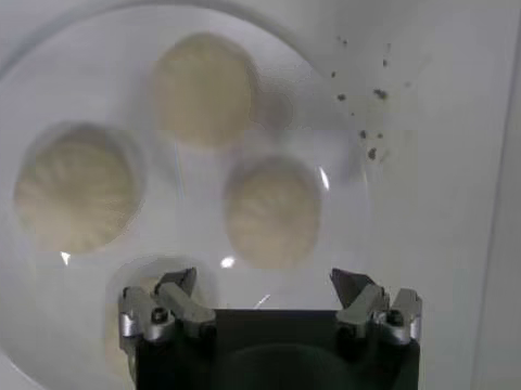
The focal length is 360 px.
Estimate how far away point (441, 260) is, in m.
0.36
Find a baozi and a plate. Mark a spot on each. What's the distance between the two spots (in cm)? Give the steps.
Baozi: at (271, 208), depth ≈ 31.3 cm
Plate: at (7, 295), depth ≈ 26.9 cm
Difference in the image plane ≈ 21.5 cm
Depth difference = 31.3 - 26.9 = 4.4 cm
Total distance = √(difference in the image plane² + depth difference²) = √(21.5² + 4.4²) = 21.9 cm
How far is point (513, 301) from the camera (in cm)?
37.9
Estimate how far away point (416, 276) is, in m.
0.36
